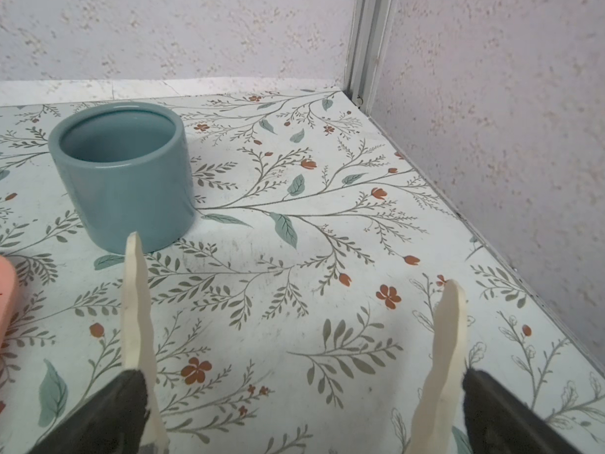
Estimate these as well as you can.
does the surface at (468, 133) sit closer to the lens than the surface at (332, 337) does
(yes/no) No.
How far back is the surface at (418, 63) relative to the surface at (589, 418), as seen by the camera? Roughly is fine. Around 21 centimetres.
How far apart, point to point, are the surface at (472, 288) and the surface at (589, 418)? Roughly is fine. Around 9 centimetres.
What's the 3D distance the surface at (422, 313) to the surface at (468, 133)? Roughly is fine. Around 21 centimetres.
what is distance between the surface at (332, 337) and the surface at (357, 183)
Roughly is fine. Around 15 centimetres.
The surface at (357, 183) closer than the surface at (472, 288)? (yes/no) No.
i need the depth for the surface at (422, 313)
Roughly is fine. Around 22 centimetres.
